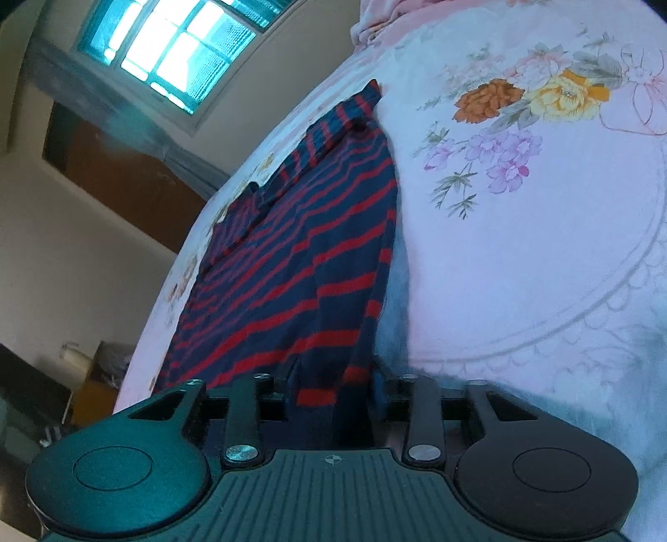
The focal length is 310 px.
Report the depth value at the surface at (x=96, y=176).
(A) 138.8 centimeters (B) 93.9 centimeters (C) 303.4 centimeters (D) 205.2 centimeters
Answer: D
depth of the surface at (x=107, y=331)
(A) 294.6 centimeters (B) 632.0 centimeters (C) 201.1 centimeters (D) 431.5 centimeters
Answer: C
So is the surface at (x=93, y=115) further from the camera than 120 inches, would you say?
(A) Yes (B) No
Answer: B
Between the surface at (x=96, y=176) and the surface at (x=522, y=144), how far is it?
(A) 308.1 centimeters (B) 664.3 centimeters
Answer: A
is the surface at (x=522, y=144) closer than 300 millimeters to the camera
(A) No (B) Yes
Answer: B
